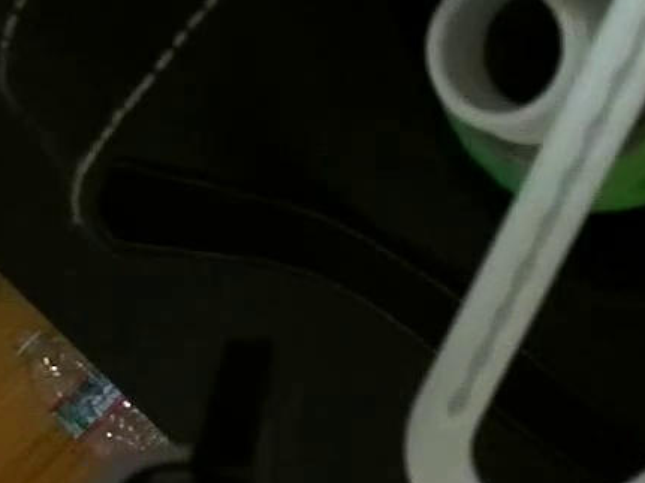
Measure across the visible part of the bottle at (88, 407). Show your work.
Real size ≈ 14.0 cm
Edges: (21, 342), (135, 452)
Size in pixels = √((135 - 21)² + (452 - 342)²) = 158 px
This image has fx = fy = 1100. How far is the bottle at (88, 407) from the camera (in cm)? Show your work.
Depth = focal length · real size / size in pixels = 1100 · 14.0 / 158 = 97.5 cm
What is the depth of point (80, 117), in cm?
21.4
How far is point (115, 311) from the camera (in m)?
0.480
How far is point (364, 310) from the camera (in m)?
0.482
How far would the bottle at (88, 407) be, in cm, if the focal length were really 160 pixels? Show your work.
Depth = focal length · real size / size in pixels = 160 · 14.0 / 158 = 14.2 cm
